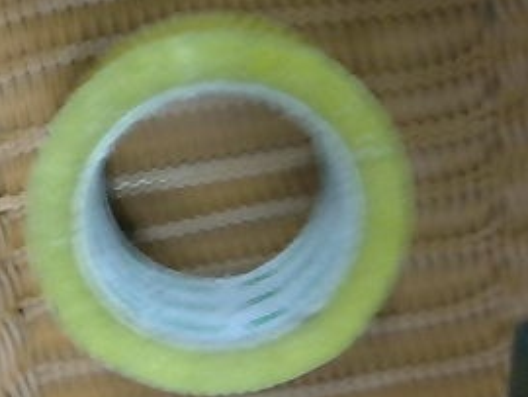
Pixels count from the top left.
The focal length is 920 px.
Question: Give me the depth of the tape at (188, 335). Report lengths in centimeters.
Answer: 27.5

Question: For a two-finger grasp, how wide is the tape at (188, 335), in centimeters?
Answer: 10.7

